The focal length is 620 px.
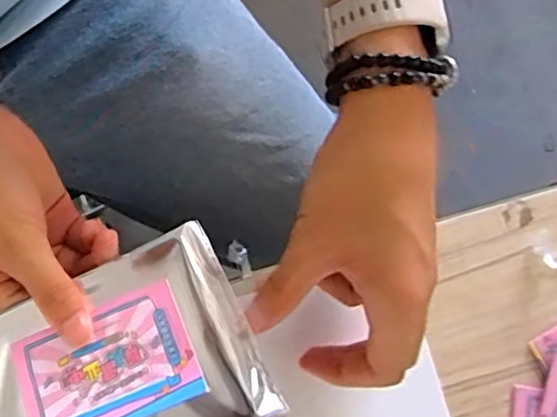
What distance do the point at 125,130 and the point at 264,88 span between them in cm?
11.5

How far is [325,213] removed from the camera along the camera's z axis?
299 millimetres

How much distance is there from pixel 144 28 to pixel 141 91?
0.04 meters

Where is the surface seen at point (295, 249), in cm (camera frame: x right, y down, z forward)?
(0.6, 1.8, 30.8)

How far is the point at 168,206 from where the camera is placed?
0.49 m

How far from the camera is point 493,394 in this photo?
0.40 meters

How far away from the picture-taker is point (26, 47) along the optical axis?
38.3 cm

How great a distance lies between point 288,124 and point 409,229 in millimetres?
211

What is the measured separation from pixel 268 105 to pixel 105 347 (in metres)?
0.24

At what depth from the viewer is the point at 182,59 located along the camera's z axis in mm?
426

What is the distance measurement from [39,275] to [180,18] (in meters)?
0.22

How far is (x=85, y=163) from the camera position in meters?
0.44

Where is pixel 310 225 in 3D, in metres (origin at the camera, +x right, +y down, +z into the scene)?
(0.013, 0.007, 0.303)

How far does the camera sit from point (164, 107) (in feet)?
1.41

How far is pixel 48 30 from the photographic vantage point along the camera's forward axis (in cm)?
38.7

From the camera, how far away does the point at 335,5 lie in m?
0.29

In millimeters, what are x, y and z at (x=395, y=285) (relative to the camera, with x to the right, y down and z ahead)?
(49, 32, 300)

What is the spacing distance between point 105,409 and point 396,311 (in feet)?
0.46
